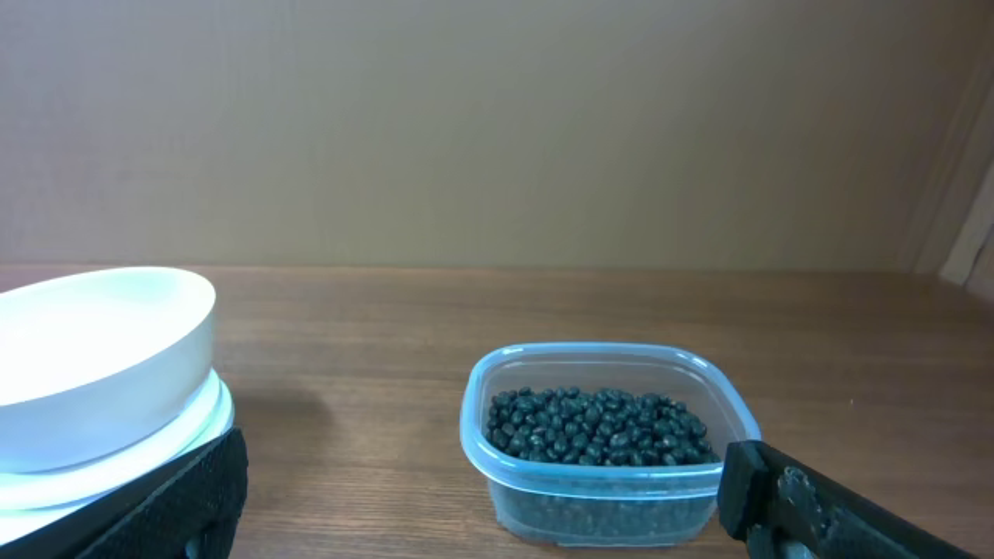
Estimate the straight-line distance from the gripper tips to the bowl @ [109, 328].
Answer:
Roughly 41.1 cm.
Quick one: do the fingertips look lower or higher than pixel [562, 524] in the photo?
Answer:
Higher.
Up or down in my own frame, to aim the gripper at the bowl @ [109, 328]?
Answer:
Down.
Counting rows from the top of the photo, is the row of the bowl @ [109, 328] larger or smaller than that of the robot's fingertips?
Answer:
Smaller.
